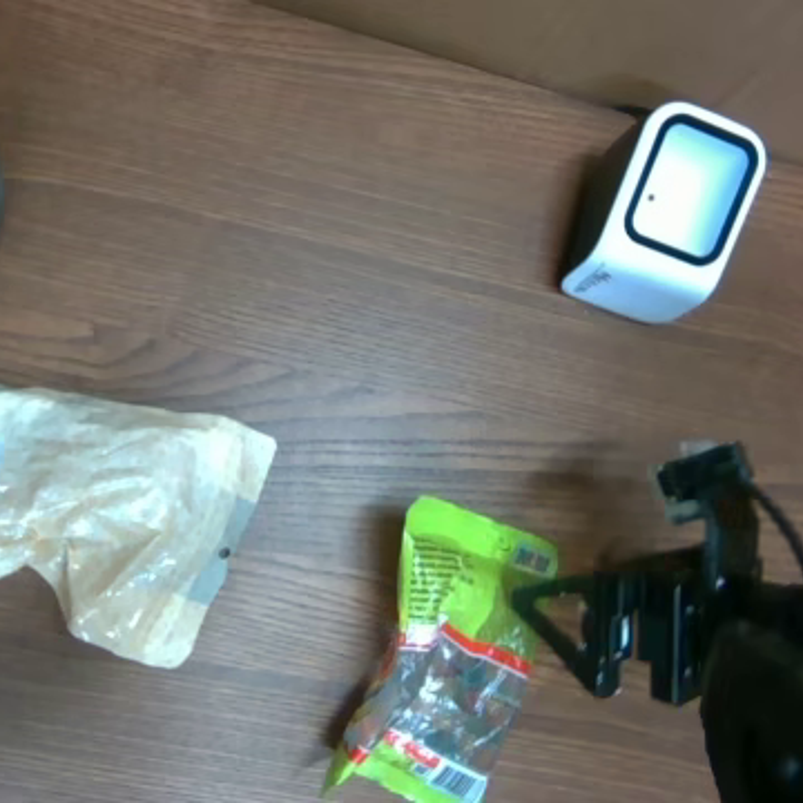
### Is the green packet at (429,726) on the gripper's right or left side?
Right, judging by the image.

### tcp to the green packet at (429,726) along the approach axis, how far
Around 0.23 m forward.

